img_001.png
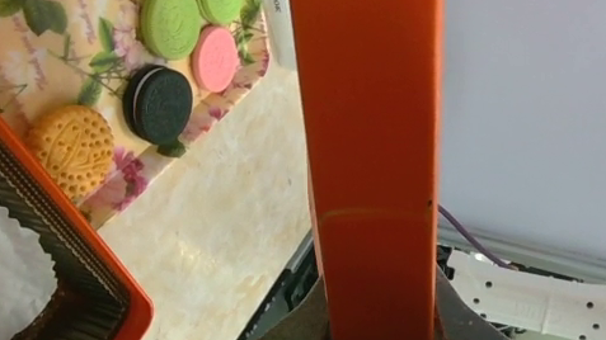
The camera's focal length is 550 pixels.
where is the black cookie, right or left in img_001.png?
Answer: Left.
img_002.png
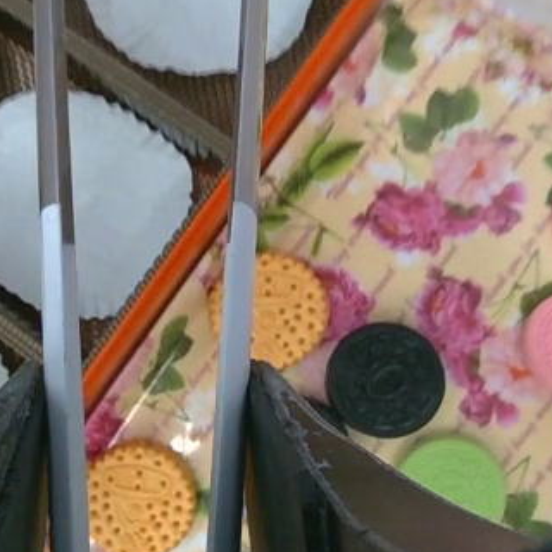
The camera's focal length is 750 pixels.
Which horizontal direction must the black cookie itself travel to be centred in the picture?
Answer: Left.
